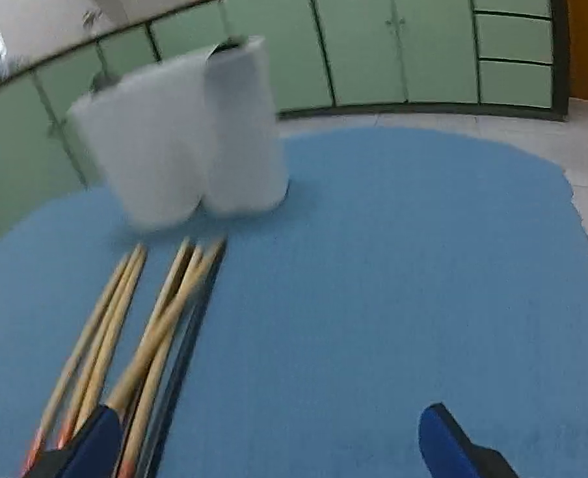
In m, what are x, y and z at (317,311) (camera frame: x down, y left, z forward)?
(0.038, -0.012, 0.209)

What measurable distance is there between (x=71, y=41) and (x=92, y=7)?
13.63 inches

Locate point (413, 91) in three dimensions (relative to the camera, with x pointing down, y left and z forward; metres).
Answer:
(-0.736, -0.580, 1.806)

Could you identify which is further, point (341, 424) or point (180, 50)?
point (180, 50)

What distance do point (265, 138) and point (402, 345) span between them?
0.17m

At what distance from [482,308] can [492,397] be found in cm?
5.3

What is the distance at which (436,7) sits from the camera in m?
1.51

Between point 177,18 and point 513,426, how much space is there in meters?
2.28

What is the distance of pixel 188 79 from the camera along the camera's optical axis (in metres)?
0.25

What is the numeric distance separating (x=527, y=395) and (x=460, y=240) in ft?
0.37

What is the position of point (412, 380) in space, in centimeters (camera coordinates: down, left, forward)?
(6.1, -5.3, 16.3)

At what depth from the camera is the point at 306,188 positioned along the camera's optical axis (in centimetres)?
32.1

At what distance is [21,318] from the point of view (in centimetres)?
26.4

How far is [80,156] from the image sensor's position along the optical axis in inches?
60.39

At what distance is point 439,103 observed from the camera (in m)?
1.79

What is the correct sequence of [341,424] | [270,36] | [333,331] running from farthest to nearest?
[270,36] → [333,331] → [341,424]

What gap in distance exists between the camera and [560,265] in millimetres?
201

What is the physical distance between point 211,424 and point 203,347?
49 mm

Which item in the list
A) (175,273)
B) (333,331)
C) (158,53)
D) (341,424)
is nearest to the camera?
(341,424)

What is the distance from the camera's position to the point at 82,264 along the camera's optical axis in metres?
0.31

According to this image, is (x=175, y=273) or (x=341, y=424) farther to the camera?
(x=175, y=273)

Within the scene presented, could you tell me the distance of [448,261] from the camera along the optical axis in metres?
0.22
